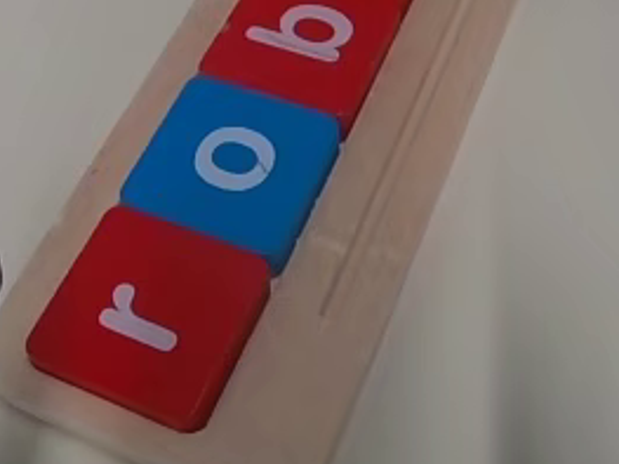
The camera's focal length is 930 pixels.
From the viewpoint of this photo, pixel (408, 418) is 5.9 inches away.
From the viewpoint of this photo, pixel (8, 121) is 6.9 inches away.
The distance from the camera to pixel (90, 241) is 6.1 inches.
